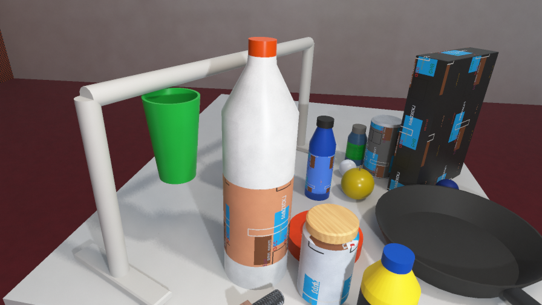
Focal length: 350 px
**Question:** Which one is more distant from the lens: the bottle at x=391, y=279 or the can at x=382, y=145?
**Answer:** can

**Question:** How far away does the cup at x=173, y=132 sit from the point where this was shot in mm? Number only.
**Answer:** 411

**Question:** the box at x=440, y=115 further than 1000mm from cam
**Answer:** no

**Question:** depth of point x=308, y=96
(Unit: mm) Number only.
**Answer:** 799

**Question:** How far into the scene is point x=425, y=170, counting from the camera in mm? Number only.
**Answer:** 653

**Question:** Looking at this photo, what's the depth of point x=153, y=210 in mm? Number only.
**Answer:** 610

